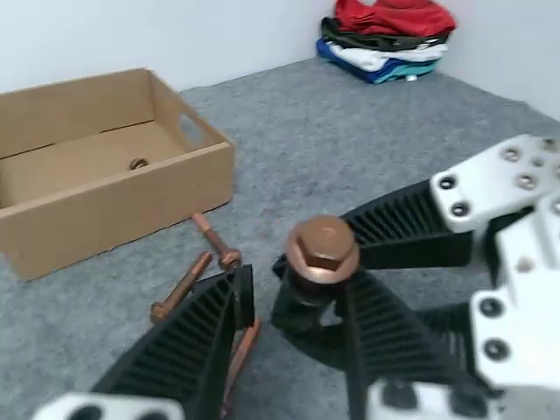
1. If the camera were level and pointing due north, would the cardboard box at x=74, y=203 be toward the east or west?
West
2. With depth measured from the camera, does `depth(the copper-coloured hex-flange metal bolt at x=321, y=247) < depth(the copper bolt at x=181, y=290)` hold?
Yes
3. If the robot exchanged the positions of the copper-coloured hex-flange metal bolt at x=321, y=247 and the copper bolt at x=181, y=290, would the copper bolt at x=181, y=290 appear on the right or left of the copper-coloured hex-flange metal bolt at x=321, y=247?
Right
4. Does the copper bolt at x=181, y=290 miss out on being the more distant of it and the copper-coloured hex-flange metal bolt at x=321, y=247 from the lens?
No
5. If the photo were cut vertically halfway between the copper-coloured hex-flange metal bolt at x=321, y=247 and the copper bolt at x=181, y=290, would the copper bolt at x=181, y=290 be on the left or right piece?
Left
